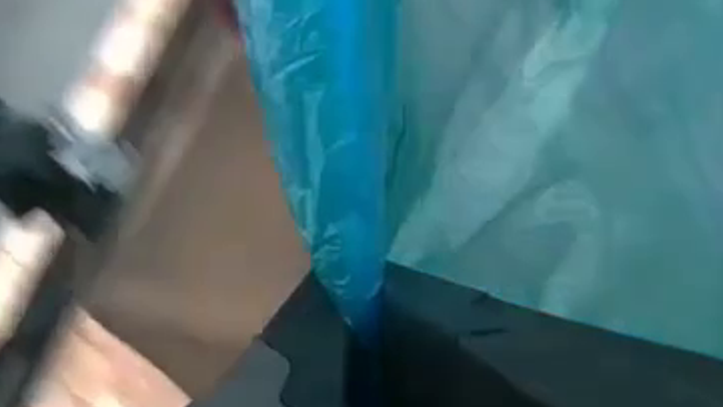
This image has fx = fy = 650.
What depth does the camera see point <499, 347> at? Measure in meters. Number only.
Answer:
0.07
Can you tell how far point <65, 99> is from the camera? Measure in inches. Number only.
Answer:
83
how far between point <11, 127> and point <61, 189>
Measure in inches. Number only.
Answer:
3
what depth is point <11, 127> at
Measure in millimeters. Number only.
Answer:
595
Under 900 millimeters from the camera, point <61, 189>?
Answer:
yes
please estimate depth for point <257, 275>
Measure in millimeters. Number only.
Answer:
607
